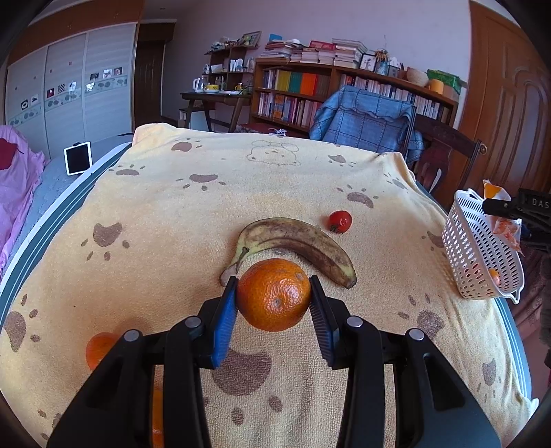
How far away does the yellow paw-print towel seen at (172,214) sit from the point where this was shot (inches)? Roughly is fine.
9
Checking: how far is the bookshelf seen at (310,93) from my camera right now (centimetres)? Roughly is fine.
137
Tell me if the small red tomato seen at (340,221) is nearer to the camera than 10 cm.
no
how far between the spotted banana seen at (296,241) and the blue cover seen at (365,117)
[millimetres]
1078
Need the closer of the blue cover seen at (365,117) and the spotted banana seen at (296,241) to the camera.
spotted banana
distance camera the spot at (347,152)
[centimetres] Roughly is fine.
46
